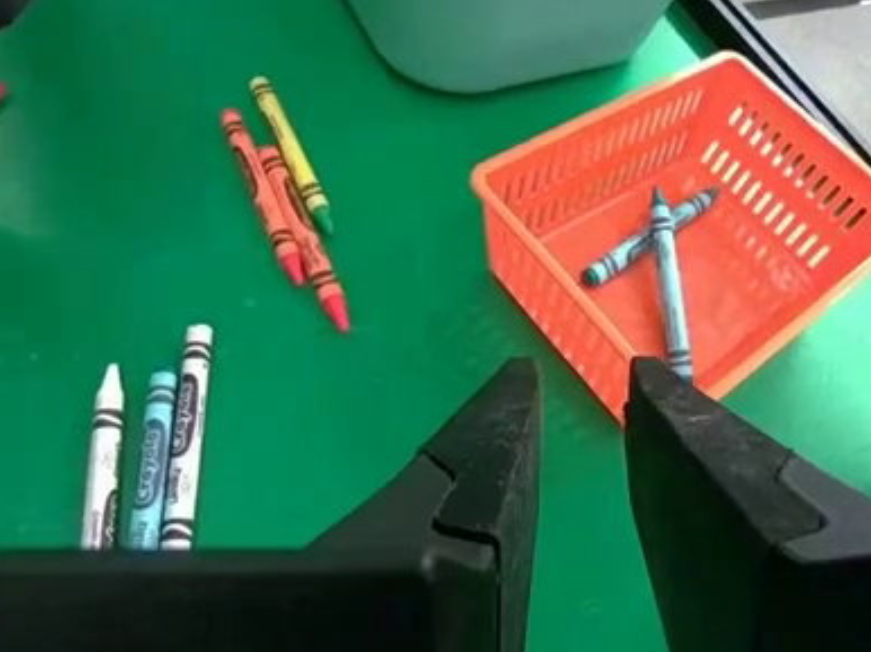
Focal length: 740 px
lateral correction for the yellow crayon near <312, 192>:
left
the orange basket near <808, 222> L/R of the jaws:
right
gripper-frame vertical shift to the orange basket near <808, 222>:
down 38 millimetres
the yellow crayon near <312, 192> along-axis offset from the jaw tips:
195 millimetres
